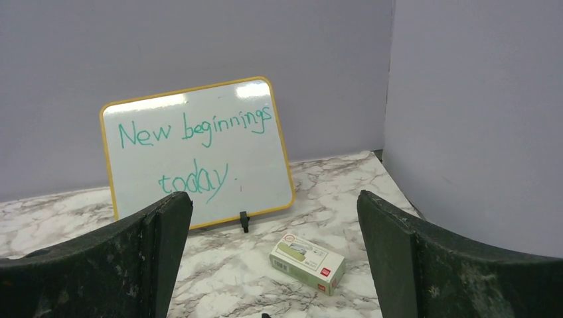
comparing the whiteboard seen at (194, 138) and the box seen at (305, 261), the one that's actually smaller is the box.
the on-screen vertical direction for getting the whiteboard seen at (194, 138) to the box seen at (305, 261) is down
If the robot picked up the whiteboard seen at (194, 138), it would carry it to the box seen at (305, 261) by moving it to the right in the frame.
